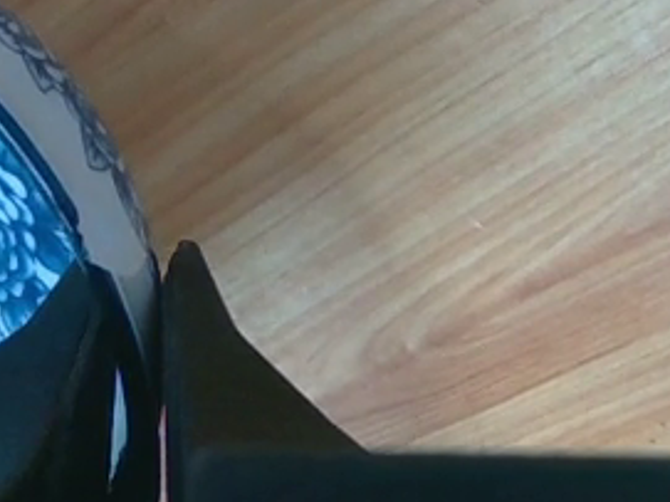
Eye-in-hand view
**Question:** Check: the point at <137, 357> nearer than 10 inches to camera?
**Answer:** Yes.

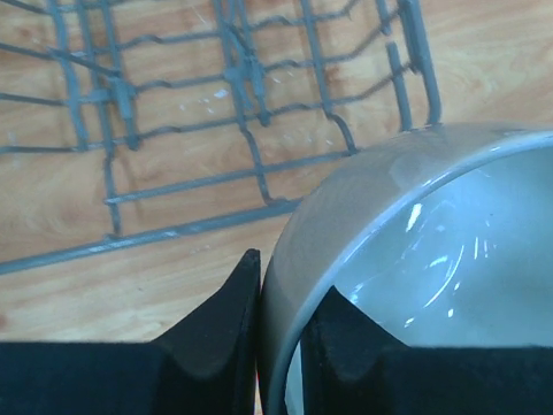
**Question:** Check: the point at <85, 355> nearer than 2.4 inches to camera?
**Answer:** Yes.

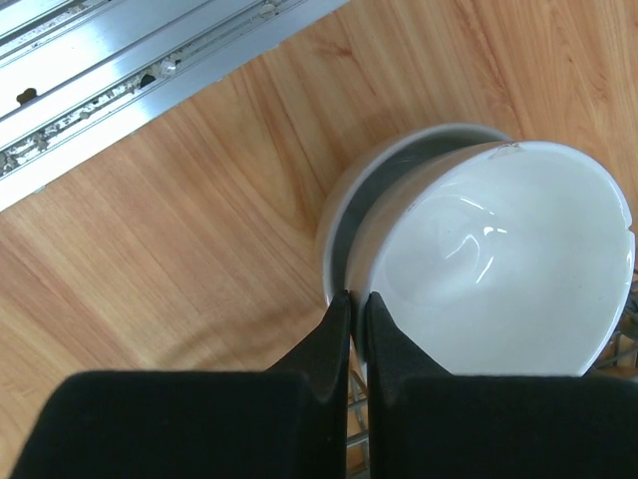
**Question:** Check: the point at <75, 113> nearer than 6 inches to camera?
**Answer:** No.

